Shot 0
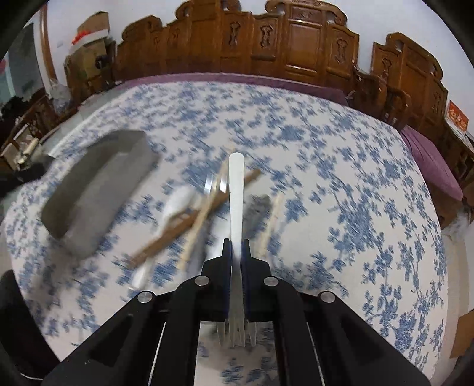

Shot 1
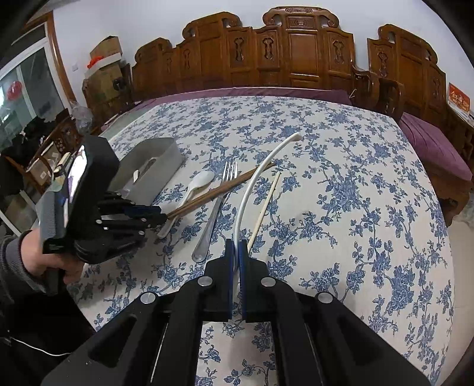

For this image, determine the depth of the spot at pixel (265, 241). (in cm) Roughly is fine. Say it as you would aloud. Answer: Twenty-three centimetres.
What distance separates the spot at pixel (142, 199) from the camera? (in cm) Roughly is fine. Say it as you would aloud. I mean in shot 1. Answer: Twenty-eight centimetres.
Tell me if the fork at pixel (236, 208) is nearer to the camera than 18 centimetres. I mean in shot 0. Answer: Yep.
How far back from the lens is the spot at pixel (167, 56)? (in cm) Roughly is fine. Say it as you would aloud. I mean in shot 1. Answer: One hundred twenty-one centimetres.
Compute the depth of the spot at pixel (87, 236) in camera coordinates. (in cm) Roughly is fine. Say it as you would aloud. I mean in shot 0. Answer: Seventeen centimetres.
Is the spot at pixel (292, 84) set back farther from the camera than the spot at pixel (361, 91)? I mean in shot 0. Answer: Yep.
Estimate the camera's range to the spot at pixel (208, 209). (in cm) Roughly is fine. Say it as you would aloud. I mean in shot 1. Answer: Twenty-eight centimetres.
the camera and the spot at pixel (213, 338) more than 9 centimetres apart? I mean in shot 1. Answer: Yep.
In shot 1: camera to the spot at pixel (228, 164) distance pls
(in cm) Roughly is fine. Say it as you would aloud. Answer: Thirty-four centimetres.
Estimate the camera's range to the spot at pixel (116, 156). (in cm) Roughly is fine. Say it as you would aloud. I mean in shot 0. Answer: Twenty-nine centimetres.
